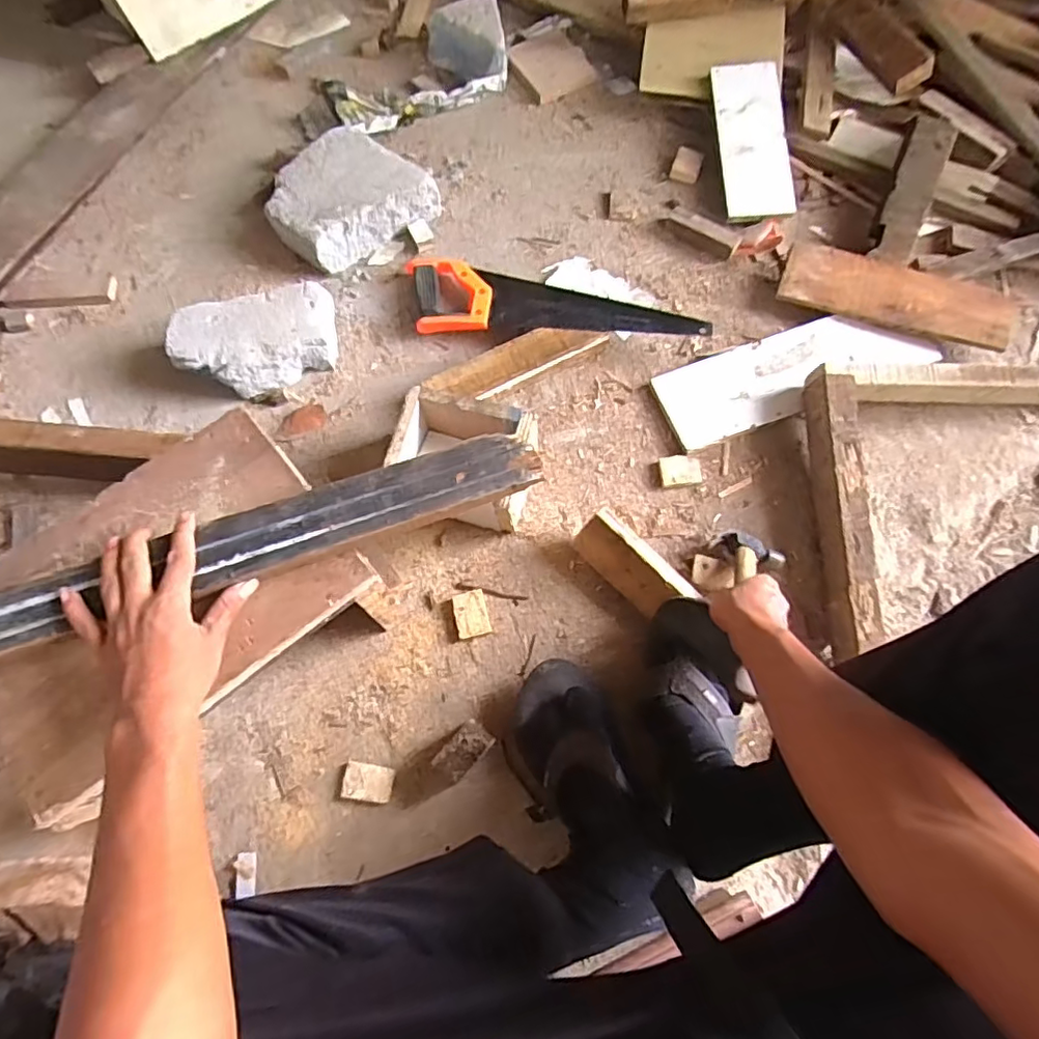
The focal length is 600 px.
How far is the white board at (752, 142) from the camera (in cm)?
93.5
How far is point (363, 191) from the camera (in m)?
0.87
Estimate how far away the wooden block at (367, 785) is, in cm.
67.2
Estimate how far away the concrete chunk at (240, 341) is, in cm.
81.6
